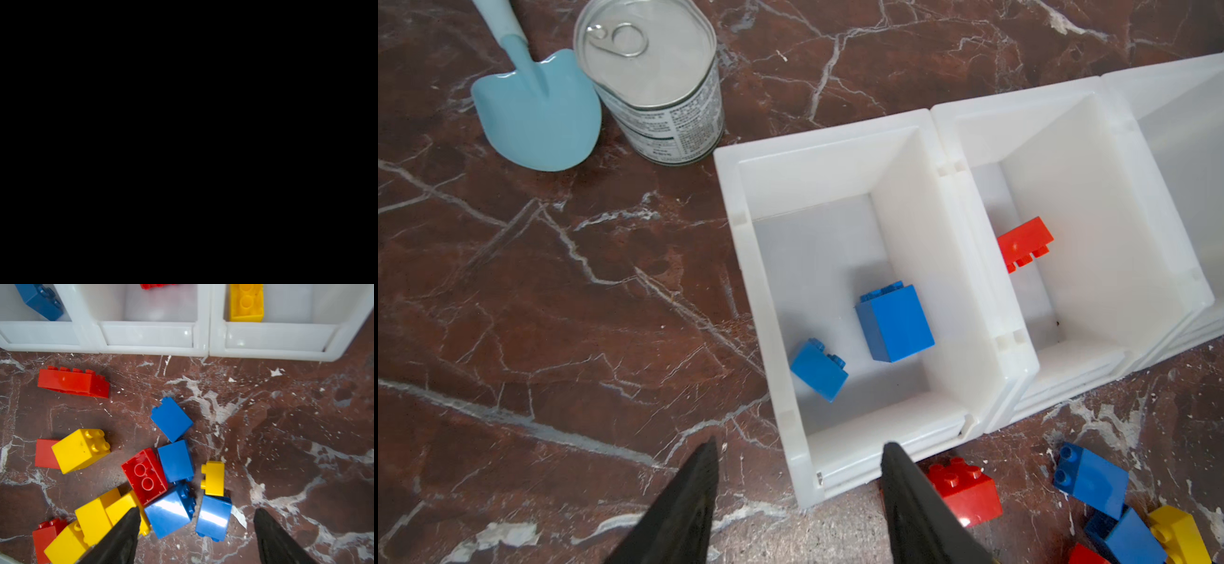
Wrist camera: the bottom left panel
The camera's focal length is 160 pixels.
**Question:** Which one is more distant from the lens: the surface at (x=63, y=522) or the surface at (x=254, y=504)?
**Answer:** the surface at (x=63, y=522)

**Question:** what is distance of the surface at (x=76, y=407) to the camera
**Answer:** about 21.4 cm

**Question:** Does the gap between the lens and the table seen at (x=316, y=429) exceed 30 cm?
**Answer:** nope

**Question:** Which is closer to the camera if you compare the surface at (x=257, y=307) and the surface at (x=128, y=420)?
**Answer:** the surface at (x=257, y=307)

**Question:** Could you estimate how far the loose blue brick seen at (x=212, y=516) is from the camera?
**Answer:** about 16.6 cm

